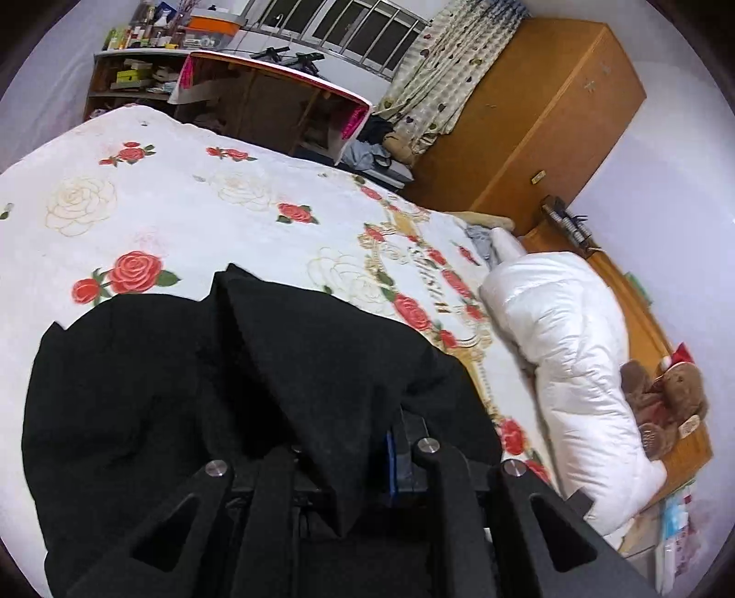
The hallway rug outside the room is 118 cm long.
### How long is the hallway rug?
The hallway rug is 118 cm long.

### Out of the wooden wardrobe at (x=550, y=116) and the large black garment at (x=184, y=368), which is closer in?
The large black garment

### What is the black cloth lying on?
The black cloth is lying on the bed.

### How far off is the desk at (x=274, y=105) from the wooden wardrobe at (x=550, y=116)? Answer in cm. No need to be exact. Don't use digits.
One hundred thirty-five centimetres

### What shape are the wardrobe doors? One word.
Rectangular

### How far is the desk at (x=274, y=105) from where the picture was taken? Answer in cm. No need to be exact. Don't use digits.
One hundred eleven centimetres

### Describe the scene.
A black gripper is at a black cloth on a bed with a white, rose-patterned sheet. A bunched white duvet and a brown teddy bear are on the right. A wooden wardrobe, a patterned curtain, a barred window and a cluttered desk are in the background.

